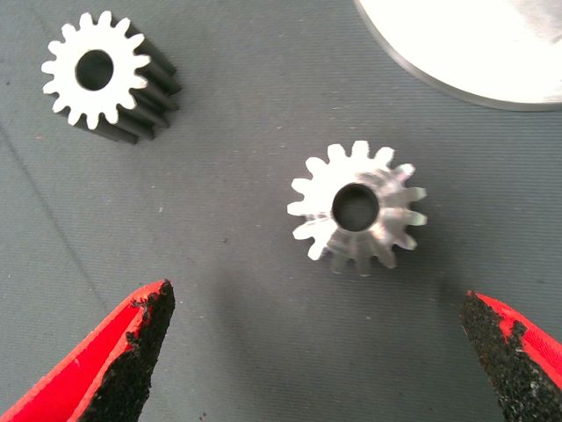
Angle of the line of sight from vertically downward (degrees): 9
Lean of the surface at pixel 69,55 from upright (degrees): 90
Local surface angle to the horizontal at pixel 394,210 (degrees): 2
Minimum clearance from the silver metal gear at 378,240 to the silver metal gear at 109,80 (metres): 0.057
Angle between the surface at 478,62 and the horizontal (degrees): 2
